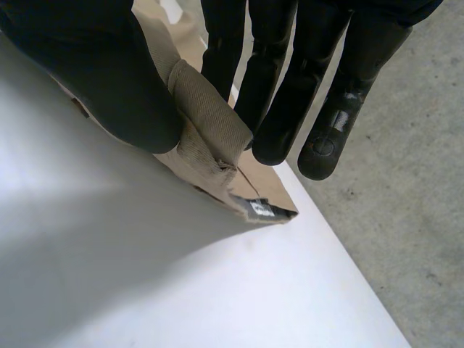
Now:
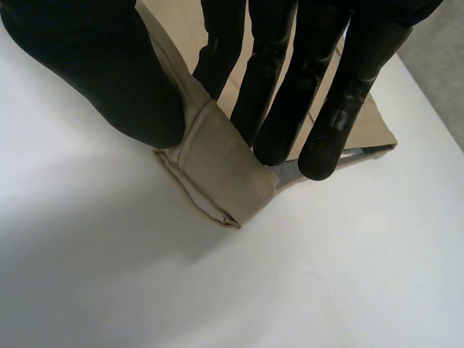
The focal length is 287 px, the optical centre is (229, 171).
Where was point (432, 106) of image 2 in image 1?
[311, 198]
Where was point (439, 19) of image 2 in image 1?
[307, 121]
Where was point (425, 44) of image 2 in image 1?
[299, 141]
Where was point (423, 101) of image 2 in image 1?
[303, 193]
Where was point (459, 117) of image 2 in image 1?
[334, 209]
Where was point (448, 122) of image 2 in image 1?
[326, 214]
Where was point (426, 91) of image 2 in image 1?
[305, 184]
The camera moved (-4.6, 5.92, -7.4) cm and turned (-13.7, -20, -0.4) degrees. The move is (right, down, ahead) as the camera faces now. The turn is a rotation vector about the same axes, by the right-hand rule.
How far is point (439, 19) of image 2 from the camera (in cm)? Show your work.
In image 1: (307, 121)
Lens distortion: small
Without the rotation = (307, 121) rotated by (13.7, 20, 0.4) degrees = (446, 28)
Shift in y = 28 - 19 = 9 px, too small to triangulate
Estimated depth ≈ 56.4 cm
